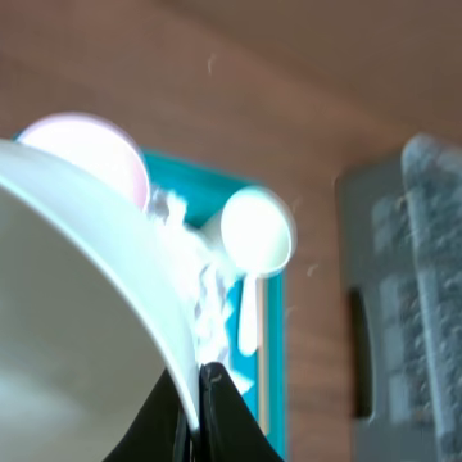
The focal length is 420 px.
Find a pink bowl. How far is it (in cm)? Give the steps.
Location: (80, 136)
Edges: (42, 119), (148, 178)
Size in the image = √((148 - 42)² + (178 - 119)²) = 121 px
Real size ≈ 10.4 cm
Depth = focal length × real size / size in the image = 420 × 10.4 / 121 = 36.1 cm
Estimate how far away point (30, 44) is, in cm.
42.2
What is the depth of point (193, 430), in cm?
6.4
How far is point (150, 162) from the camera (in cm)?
43.5
